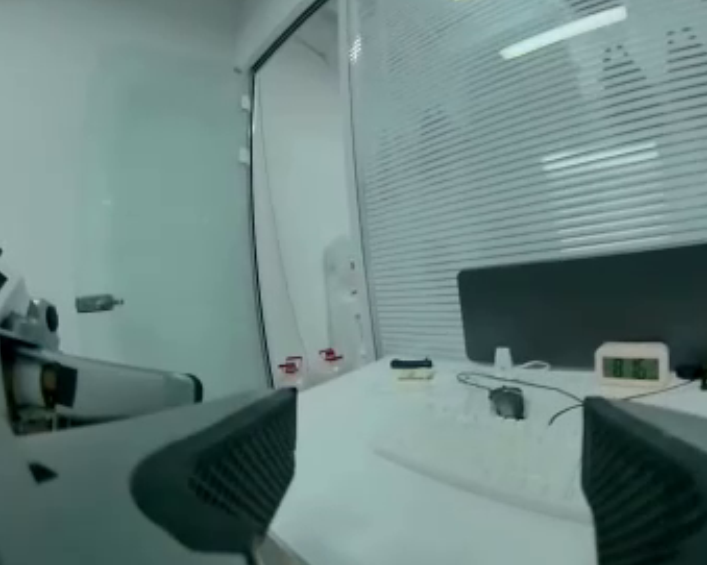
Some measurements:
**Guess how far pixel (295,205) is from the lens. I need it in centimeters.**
About 220.3 cm

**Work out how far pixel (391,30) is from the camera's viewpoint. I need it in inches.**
About 36.2 in

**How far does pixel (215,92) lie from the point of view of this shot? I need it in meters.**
About 1.624 m

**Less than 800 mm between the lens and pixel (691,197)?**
Yes

